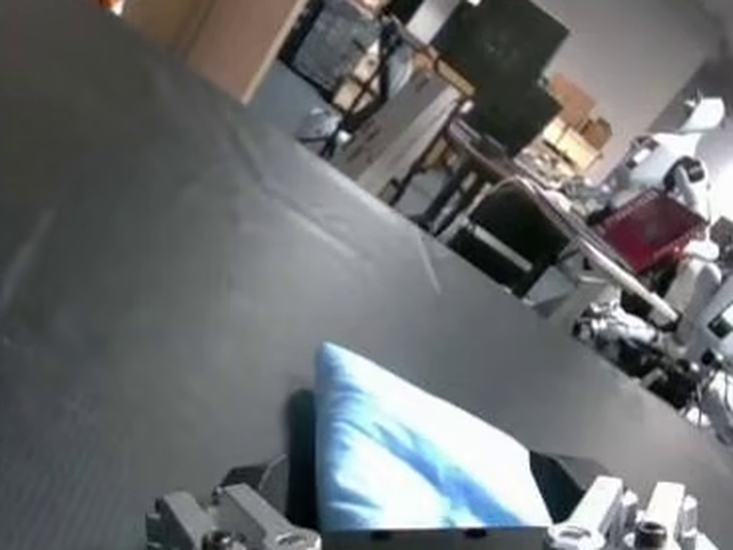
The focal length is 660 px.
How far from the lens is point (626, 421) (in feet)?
1.90

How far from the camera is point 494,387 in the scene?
484 millimetres

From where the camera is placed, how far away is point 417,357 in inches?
18.13

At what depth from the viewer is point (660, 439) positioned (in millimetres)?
584

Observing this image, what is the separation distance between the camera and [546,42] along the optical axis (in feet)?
7.42

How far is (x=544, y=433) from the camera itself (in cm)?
45.7

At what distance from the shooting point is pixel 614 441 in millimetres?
518
